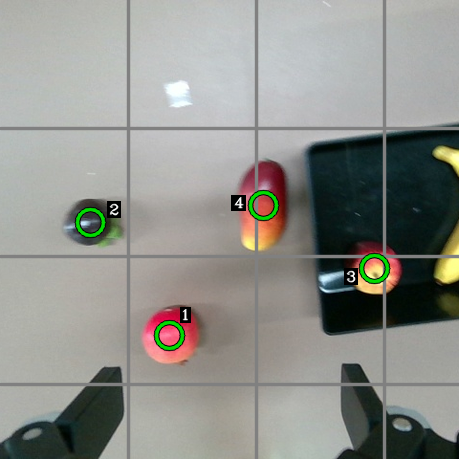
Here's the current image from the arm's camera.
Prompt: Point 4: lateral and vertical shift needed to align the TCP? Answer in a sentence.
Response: Aligning the claw with point 4 in the end effector's frame takes 17 millimetres to the right and 71 millimetres up.

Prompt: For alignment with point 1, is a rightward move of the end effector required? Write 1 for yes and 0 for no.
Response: 0

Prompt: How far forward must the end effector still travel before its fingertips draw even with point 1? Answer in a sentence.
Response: The along-axis distance from the fingertips to point 1 works out to 340 millimetres.

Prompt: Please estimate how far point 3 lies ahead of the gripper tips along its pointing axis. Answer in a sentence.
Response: Depth-wise, along the approach, point 3 lies in front of the fingers by 324 millimetres.

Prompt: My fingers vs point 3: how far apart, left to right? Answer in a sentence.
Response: The lateral move that lines the hand up with point 3 is 164 millimetres to the right.

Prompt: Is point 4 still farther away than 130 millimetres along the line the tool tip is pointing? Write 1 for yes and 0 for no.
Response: 1

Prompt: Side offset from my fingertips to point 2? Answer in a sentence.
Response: The left-right offset of point 2 with respect to the end effector is 208 millimetres to the left.

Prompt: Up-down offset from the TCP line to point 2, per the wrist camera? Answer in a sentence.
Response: In the wrist camera image, the vertical offset of point 2 from the gripper's pointing line is 49 millimetres up.

